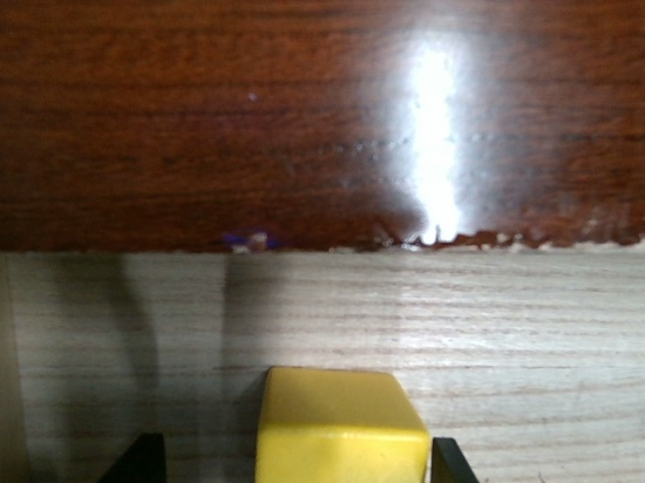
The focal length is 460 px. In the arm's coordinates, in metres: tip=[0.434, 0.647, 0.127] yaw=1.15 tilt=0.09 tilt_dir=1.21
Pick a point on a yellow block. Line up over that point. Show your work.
Yellow block: pixel (344, 444)
Spot straight below the gripper: (302, 448)
Error right in the image ≈ 0.011 m
Error up in the image ≈ 0.016 m
Image right, in the arm's axes = (cos(yaw), sin(yaw)) = (cos(1.15), sin(1.15)) = (0.408, 0.913)
Image up, in the arm's axes = (-sin(yaw), cos(yaw)) = (-0.913, 0.408)
Move = error right × image right + error up × image up = 0.011 × (0.408, 0.913) + 0.016 × (-0.913, 0.408) = (-0.010, 0.017) m
New position = tip + move = (0.434, 0.647) + (-0.010, 0.017) = (0.424, 0.664) m
Length of the move = √((-0.010)² + 0.017²) = 0.01972 m
Lined up already (within 0.02 m)? 0.01972 < 0.02, so yes
